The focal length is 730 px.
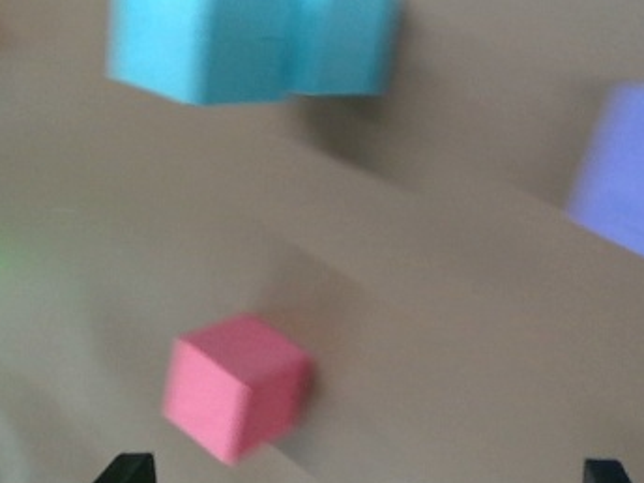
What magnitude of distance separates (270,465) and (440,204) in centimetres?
23.9

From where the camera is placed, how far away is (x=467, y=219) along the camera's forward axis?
0.384 metres

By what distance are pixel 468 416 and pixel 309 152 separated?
0.597 feet

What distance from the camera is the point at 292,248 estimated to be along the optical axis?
1.539 feet

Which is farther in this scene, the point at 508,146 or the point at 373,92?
the point at 373,92

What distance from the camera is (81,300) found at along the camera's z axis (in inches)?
24.92

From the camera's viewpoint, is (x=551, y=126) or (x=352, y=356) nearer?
(x=551, y=126)

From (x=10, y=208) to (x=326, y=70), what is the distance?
0.418 meters

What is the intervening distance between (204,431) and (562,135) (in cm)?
27.9

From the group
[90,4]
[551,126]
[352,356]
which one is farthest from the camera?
[90,4]

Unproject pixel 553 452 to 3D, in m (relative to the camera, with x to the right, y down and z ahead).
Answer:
(0.122, 0.112, 0.375)

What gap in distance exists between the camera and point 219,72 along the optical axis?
1.106ft

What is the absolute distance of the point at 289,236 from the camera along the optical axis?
0.469 m

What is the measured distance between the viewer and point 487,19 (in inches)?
13.97

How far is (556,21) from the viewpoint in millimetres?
331

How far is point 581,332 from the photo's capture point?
0.353 meters

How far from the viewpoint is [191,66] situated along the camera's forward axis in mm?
330

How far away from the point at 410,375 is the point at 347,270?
7.3cm

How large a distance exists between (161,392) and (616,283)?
375 millimetres

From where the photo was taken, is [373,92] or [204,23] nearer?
[204,23]

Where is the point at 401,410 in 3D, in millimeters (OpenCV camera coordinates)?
(48, 101, 436)

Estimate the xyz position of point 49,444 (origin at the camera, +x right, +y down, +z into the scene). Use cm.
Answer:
(-24.7, 18.6, 71.1)

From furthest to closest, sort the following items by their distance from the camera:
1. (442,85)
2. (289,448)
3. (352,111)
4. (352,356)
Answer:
(289,448) → (352,356) → (352,111) → (442,85)
